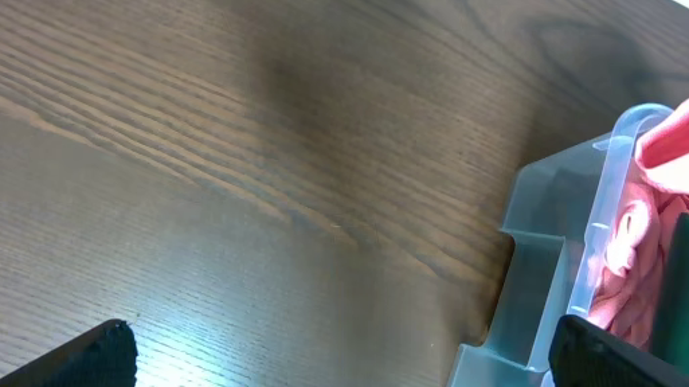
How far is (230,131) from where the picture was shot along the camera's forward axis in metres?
0.349

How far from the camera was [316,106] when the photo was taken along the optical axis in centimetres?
36.5

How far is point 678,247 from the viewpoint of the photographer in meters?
0.251

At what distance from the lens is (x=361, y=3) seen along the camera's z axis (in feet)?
1.248

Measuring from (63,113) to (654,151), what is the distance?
1.336 feet

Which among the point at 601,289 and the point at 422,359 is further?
the point at 422,359

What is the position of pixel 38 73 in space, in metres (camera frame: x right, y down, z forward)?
(-0.232, -0.091, 0.320)

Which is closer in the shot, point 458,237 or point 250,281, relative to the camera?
point 250,281

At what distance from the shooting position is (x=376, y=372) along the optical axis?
0.362 m

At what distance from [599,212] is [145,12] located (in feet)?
1.172

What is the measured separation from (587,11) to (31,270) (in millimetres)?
539

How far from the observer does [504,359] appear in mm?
339

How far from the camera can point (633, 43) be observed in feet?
1.444

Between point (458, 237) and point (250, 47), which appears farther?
point (458, 237)

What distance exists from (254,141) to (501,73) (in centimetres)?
23.6

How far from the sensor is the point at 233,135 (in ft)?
1.145

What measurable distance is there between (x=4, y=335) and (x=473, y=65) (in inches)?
17.07

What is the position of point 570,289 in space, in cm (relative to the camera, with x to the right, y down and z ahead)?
(13.3, 5.7, 26.1)

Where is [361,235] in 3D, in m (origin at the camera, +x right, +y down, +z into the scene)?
(0.014, 0.035, 0.366)

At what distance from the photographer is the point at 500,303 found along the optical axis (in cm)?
38.6

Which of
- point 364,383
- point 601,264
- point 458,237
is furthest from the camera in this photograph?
point 458,237

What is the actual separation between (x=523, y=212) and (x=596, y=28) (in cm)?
21.1

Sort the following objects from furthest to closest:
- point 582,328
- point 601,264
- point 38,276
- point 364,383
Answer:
point 364,383 > point 38,276 > point 601,264 > point 582,328
